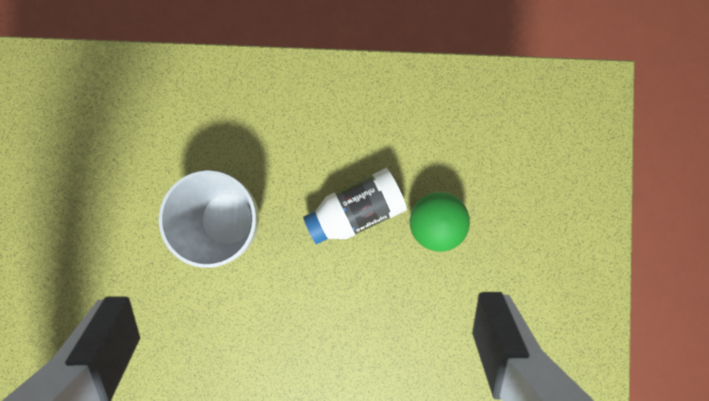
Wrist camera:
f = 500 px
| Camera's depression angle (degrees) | 88 |
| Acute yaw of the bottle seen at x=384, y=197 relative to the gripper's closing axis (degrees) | 25 |
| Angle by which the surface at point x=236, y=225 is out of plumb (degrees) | 90 |
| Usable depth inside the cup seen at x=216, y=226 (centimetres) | 6.8 |
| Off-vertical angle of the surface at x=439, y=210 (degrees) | 67 |
